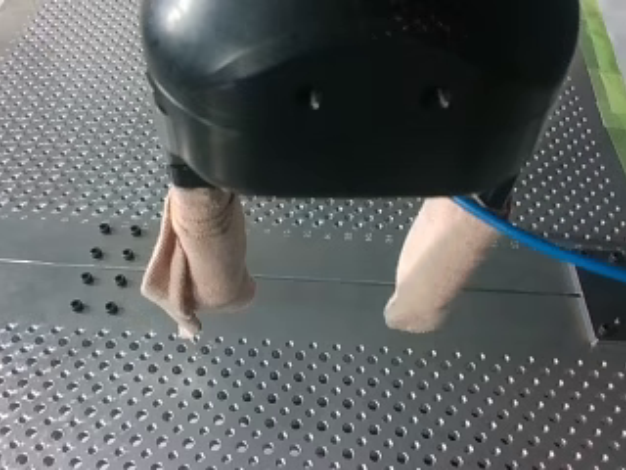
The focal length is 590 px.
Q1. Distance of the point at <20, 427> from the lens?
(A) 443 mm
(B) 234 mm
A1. (A)

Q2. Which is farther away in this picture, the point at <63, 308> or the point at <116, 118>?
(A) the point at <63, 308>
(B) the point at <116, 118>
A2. (B)

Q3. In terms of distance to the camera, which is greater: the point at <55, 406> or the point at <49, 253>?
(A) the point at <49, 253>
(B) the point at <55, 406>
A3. (A)

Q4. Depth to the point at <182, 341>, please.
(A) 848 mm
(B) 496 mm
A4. (B)

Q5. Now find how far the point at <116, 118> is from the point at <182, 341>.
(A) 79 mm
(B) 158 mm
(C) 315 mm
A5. (C)

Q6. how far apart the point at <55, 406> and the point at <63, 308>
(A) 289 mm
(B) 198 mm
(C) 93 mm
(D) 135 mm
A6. (C)

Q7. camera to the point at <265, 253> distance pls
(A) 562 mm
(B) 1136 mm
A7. (A)

